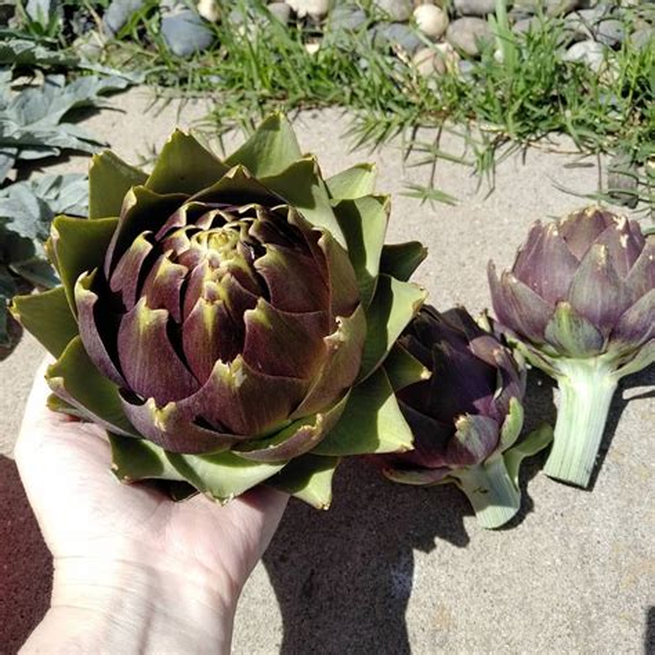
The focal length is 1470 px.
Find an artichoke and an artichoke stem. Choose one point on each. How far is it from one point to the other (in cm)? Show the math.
Artichoke: at (228, 318), depth ≈ 49.0 cm
Artichoke stem: at (581, 419), depth ≈ 62.9 cm
Difference in the image plane ≈ 14.7 cm
Depth difference = 62.9 - 49.0 = 13.9 cm
Distance = sqrt(difference in the image plane^2 + depth difference^2) = sqrt(14.7^2 + 13.9^2) = 20.2 cm
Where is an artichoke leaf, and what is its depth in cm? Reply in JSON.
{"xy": [221, 473], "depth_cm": 50.7}
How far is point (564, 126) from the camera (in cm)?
76.2
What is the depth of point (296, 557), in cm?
64.3
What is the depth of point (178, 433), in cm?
49.0
